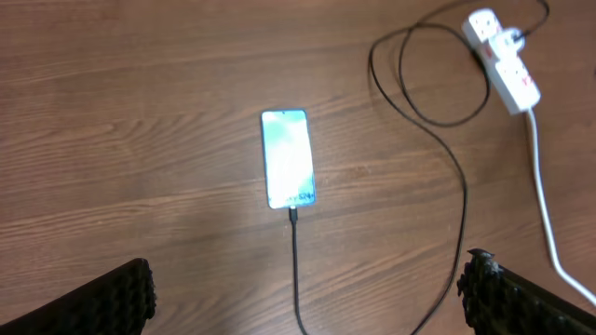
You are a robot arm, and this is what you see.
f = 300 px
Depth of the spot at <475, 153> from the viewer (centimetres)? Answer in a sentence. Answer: Measured from the camera, the spot at <475, 153> is 55.8 centimeters away.
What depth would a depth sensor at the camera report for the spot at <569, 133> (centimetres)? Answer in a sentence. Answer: The camera's distance to the spot at <569, 133> comes out to 60.1 centimeters.
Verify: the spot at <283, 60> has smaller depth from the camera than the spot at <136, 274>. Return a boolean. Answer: false
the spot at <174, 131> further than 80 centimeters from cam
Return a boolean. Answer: false
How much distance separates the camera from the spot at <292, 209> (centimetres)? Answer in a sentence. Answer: The spot at <292, 209> lies at roughly 48.1 centimeters from the camera.
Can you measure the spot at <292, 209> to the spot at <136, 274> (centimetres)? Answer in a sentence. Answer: From the spot at <292, 209> to the spot at <136, 274> it is 40.1 centimeters.
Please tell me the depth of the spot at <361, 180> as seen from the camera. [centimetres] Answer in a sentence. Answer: From where the picture was taken, the spot at <361, 180> is about 51.2 centimeters away.
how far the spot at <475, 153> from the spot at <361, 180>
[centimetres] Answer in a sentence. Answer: The 3D distance between the spot at <475, 153> and the spot at <361, 180> comes to 23.1 centimeters.
